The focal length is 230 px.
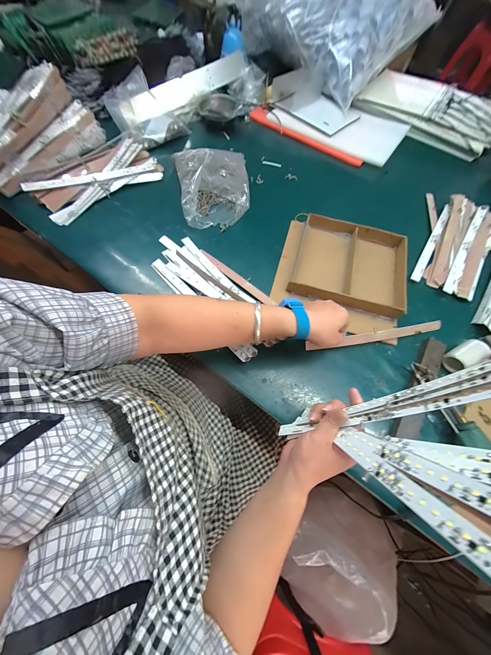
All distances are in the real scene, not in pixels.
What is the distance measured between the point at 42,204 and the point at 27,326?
521mm

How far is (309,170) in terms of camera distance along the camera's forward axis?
64.1 centimetres

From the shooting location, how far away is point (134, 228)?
0.52m

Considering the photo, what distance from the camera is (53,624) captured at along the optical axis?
11.8 centimetres

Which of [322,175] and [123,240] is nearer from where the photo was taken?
[123,240]

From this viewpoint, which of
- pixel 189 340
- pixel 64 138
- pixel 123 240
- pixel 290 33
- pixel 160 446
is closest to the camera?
pixel 160 446

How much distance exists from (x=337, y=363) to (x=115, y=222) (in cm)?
57.1

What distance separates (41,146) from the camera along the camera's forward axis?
544 mm

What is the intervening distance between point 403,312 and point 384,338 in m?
0.06

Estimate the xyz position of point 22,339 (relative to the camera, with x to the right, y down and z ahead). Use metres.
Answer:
(-0.175, 0.009, 0.176)

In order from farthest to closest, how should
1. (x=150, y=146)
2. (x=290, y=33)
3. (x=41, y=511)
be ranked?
(x=290, y=33) → (x=150, y=146) → (x=41, y=511)

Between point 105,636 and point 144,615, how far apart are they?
3.2cm

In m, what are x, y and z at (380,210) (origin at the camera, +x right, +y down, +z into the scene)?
(0.377, -0.327, 0.630)

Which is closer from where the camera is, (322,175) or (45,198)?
(45,198)

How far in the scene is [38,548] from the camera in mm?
131

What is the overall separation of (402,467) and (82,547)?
254 mm

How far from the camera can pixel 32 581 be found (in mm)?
124

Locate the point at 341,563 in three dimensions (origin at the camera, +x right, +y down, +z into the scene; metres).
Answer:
(0.189, 0.464, 0.442)

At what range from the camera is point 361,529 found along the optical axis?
0.56 m

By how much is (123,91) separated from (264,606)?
3.885 feet

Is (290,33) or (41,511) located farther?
(290,33)

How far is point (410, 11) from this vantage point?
73.5 cm

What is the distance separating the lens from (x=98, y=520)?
5.93 inches
